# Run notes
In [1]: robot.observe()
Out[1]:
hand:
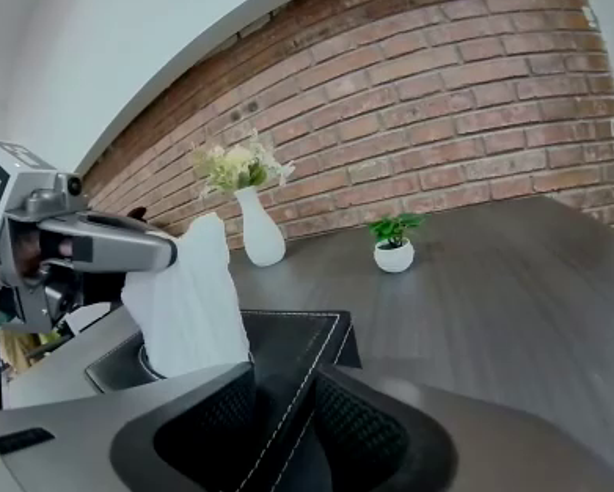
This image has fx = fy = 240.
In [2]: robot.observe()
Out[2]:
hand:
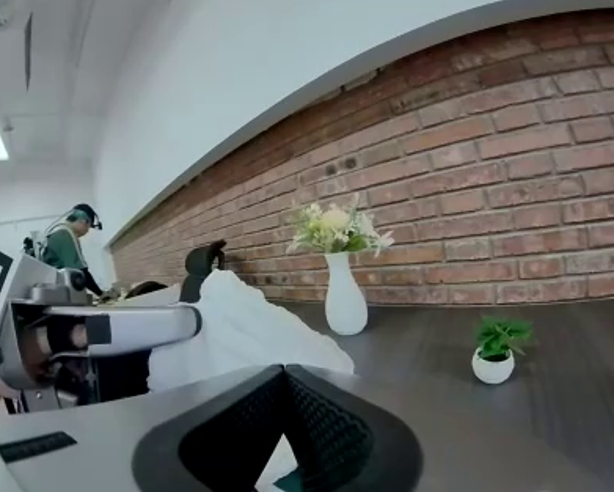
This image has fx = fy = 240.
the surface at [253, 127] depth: 79.1cm
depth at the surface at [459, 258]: 56.9cm
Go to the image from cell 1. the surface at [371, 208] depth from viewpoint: 67.2cm
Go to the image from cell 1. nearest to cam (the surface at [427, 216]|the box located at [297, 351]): the box located at [297, 351]
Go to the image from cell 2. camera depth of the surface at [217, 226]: 117.4cm
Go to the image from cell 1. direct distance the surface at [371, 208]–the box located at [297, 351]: 59.7cm
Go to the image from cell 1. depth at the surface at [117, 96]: 65.2cm
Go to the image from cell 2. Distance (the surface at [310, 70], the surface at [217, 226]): 86.2cm
